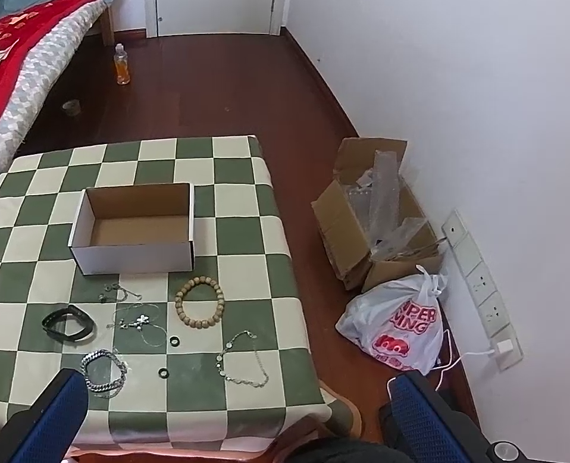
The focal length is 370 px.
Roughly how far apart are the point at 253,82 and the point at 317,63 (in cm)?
38.1

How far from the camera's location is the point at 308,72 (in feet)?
6.694

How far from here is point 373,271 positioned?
958mm

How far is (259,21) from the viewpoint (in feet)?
7.624

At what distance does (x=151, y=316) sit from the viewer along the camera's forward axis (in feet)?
1.590

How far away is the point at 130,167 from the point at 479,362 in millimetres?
969

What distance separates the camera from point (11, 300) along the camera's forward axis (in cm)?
44.9

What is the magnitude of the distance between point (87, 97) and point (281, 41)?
1.407 metres

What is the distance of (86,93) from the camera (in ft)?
5.428

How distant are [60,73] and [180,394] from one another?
1205 mm

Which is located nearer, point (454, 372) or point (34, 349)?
point (34, 349)

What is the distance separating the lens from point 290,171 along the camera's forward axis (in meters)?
1.438

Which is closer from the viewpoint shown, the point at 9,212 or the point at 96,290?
the point at 96,290

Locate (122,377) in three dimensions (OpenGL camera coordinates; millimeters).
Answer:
(-210, -189, -417)

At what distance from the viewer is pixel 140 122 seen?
1518 mm

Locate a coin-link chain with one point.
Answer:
(242, 360)

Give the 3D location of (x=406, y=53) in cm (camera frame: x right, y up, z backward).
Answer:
(42.7, 61.0, -110.1)

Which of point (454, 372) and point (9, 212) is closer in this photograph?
point (9, 212)
